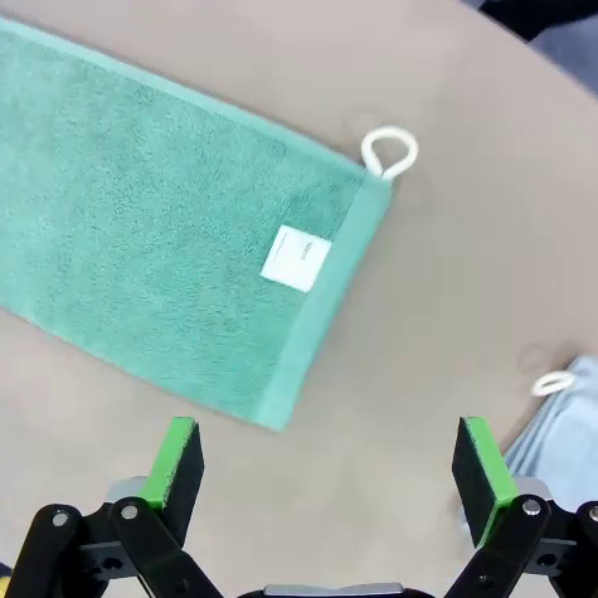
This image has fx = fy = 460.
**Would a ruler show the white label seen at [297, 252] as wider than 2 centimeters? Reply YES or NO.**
YES

